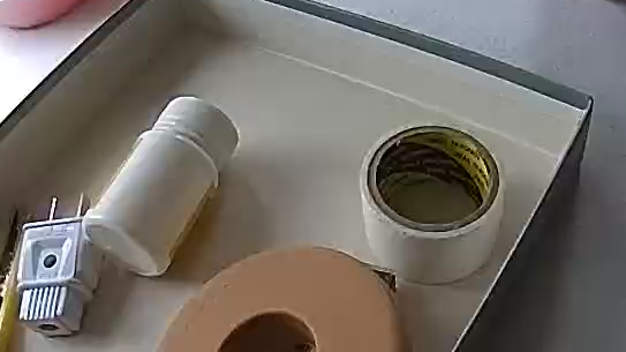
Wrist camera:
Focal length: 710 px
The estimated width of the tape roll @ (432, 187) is 1.8 in.
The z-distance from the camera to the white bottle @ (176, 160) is 9.7 in.
